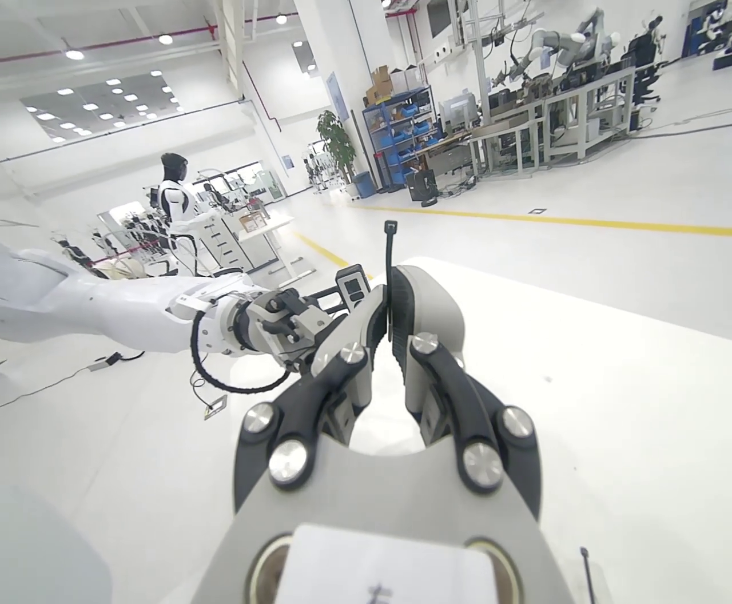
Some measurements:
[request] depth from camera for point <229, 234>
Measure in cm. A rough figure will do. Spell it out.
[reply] three hundred twenty-six centimetres
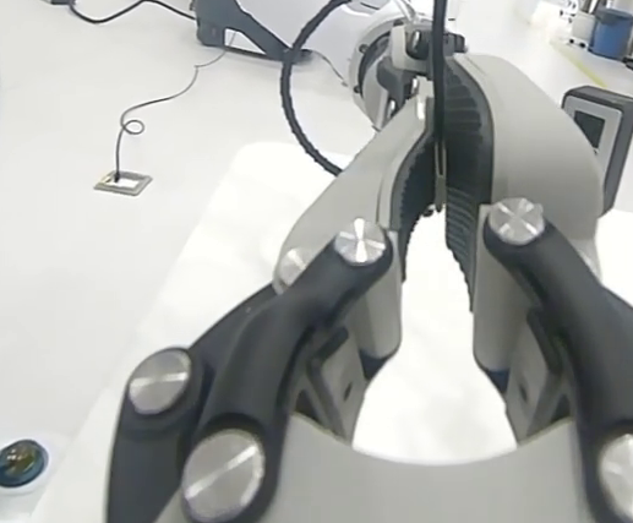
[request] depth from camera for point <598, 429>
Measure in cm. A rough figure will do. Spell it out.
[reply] six centimetres
